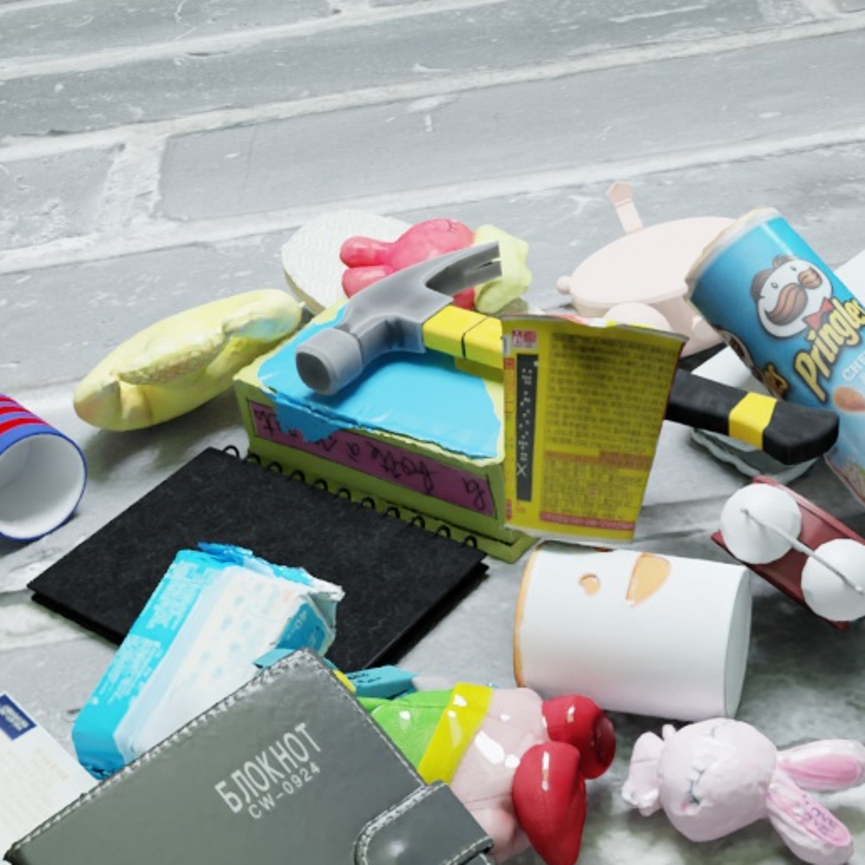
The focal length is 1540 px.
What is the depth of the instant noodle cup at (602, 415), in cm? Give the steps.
Edges: (588, 321), (588, 543)
Physical span ≈ 11.6 cm
Span in pixels = 543 - 321 = 222 px
Depth = focal length * physical span / span in pixels = 1540 * 11.6 / 222 = 80.5 cm
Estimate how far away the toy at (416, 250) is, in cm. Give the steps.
Edges: (338, 251), (530, 275)
Physical span ≈ 13.4 cm
Span in pixels = sqrt((530 - 338)^2 + (275 - 251)^2) = 193 px
Depth = focal length * physical span / span in pixels = 1540 * 13.4 / 193 = 106.9 cm
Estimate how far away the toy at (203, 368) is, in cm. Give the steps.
Edges: (77, 414), (301, 303)
Physical span ≈ 17.1 cm
Span in pixels = sqrt((301 - 77)^2 + (414 - 303)^2) = 250 px
Depth = focal length * physical span / span in pixels = 1540 * 17.1 / 250 = 105.3 cm
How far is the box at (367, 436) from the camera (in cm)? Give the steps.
Edges: (243, 420), (534, 537)
Physical span ≈ 19.9 cm
Span in pixels = sqrt((534 - 243)^2 + (537 - 420)^2) = 314 px
Depth = focal length * physical span / span in pixels = 1540 * 19.9 / 314 = 97.6 cm
